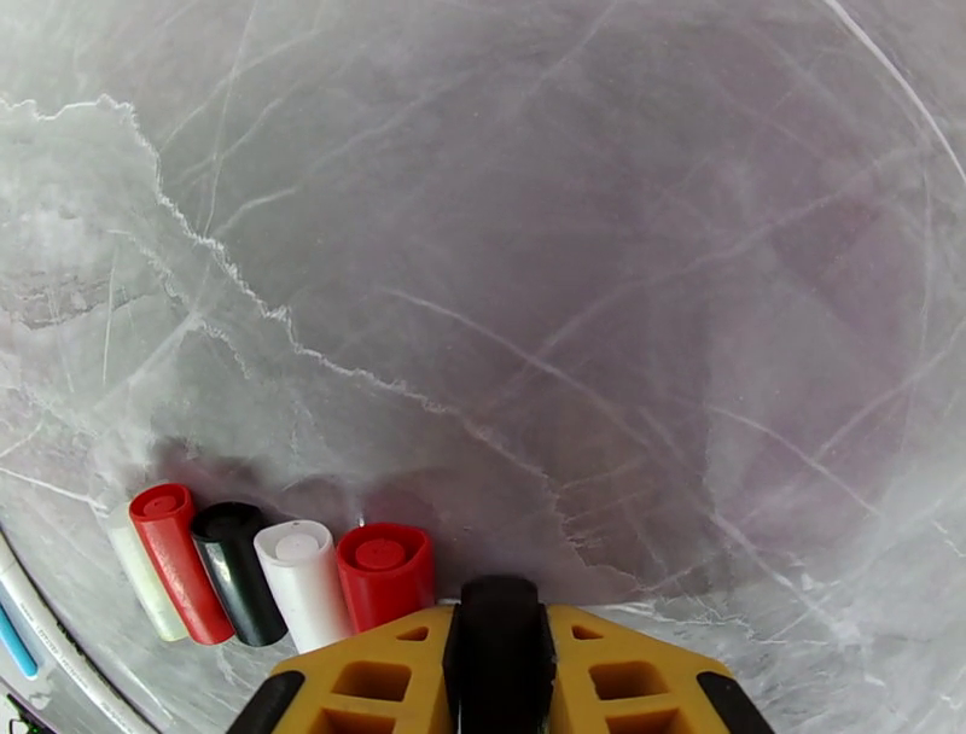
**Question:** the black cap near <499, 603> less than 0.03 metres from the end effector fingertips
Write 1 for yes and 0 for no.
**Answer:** 1

